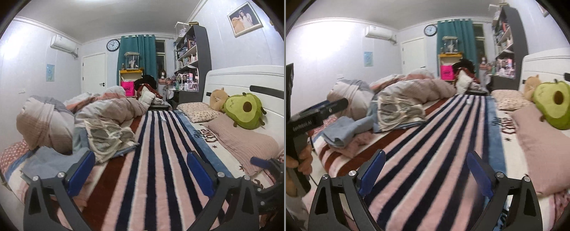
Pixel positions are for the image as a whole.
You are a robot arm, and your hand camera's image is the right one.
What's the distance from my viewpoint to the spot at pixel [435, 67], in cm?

It's roughly 301.0 centimeters from the lens.

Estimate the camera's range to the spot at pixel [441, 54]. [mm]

It's roughly 2541 millimeters from the lens.

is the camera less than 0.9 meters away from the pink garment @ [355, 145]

yep

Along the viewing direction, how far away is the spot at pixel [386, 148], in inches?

I'd estimate 17.0 inches.

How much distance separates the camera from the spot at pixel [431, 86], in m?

0.954 meters from the camera.

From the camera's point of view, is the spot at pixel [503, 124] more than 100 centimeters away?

nope

